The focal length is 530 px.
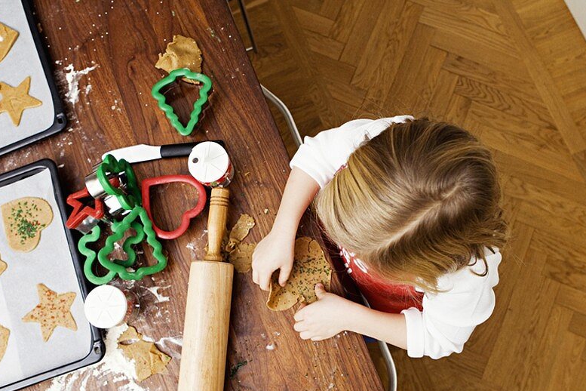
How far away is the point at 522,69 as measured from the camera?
1.62m

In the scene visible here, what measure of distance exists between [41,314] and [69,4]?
522 mm

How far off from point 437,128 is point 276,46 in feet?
3.58

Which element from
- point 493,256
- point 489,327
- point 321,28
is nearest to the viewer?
point 493,256

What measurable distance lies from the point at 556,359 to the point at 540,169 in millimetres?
545

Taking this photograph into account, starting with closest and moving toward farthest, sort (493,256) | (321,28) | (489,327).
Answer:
(493,256) → (489,327) → (321,28)

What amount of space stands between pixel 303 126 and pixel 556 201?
0.78m

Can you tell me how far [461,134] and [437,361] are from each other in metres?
0.92

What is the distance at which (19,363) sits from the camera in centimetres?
79

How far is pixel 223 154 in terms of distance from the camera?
80 centimetres

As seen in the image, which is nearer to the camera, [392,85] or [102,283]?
[102,283]

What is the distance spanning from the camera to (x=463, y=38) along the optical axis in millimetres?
1646

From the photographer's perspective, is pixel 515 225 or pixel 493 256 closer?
pixel 493 256

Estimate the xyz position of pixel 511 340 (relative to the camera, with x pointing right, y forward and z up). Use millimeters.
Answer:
(603, 1416, -398)

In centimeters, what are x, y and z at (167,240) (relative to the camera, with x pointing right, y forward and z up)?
(-19, 82, -7)

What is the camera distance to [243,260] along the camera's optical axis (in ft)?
2.63

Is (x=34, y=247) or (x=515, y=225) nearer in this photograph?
(x=34, y=247)

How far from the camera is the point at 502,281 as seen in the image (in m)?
1.46

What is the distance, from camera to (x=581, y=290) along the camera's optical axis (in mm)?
1442

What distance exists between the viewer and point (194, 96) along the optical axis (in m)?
0.87

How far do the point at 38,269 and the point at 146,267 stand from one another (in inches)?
6.5

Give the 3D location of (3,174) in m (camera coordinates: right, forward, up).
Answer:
(-0.45, 0.85, 0.03)

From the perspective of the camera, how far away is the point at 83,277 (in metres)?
0.80
